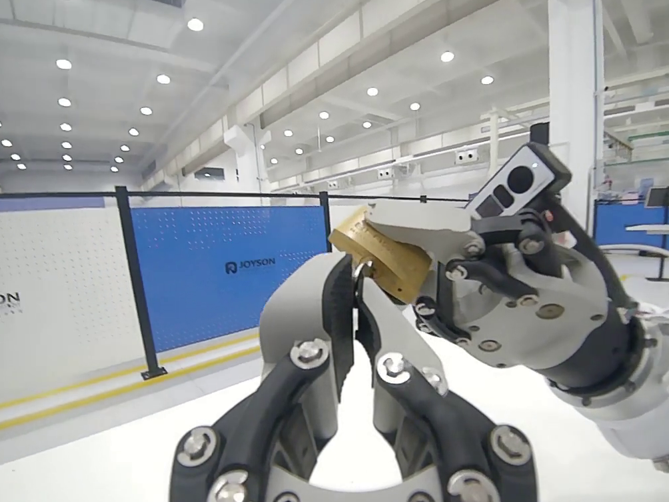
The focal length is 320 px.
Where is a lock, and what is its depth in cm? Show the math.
Location: (389, 257)
Opposite edges: (340, 223), (421, 284)
Size in the image = √((421 − 340)² + (284 − 223)²) = 101 px
Actual size ≈ 4.6 cm
Depth = focal length × actual size / size in the image = 320 × 4.6 / 101 = 14.6 cm
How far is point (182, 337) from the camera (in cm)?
203.3
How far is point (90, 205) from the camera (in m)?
1.651
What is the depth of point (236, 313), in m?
2.265
